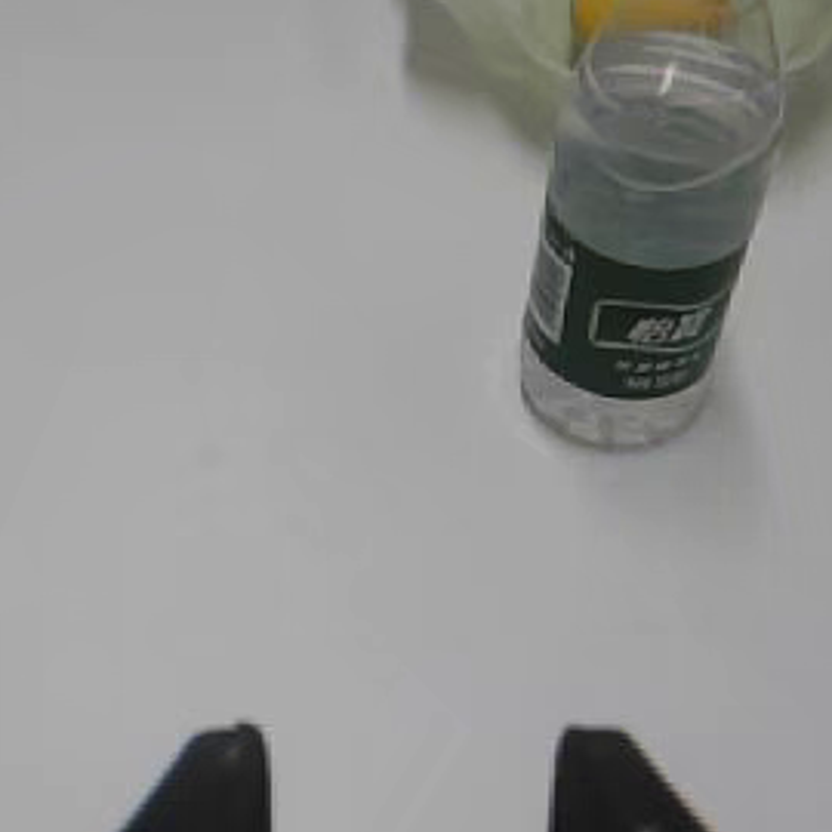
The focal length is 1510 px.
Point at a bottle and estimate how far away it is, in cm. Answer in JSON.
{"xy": [670, 124], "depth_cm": 37.2}
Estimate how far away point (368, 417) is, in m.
0.461
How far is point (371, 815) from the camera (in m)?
0.373
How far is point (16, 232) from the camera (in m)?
0.512
